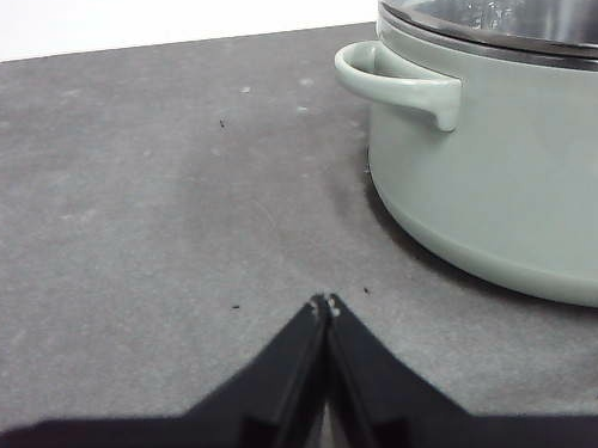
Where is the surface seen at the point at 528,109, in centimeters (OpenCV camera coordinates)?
(9.3, -4.7, 21.6)

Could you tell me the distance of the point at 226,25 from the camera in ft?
2.415

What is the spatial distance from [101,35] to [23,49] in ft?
0.315

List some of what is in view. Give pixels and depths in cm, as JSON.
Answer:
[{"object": "steamer", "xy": [543, 154], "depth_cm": 22.1}]

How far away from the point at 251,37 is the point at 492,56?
553 millimetres

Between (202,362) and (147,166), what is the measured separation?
0.217 meters

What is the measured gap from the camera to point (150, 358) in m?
0.276

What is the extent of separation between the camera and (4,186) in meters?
0.432

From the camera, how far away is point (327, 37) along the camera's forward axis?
695 mm

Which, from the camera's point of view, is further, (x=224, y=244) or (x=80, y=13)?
(x=80, y=13)

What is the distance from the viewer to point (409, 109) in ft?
0.851

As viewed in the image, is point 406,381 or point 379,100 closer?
point 406,381

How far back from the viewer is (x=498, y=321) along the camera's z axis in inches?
10.81

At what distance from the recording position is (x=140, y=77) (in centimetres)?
62.3

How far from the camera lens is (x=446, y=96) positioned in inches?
9.17

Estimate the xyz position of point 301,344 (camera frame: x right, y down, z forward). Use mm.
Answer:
(1, 23, 103)

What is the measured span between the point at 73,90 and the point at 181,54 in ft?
0.470

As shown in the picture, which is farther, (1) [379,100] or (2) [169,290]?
(2) [169,290]
